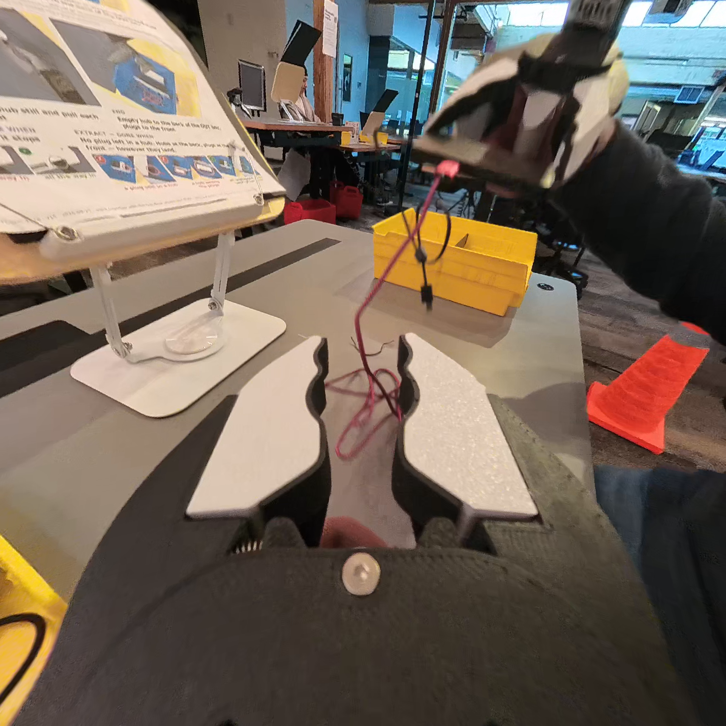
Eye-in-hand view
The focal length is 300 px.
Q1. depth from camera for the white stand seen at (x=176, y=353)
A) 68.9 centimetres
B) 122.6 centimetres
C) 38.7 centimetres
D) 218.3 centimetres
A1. C

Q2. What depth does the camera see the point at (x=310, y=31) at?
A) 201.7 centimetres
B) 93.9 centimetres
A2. A

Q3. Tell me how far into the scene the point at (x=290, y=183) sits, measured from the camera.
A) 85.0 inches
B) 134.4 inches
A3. B

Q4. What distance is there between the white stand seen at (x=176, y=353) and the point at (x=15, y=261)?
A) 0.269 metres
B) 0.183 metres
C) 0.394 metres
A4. B

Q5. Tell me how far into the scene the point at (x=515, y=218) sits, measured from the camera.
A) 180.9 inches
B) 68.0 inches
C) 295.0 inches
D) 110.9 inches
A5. D

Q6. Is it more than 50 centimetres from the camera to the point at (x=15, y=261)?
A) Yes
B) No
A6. B

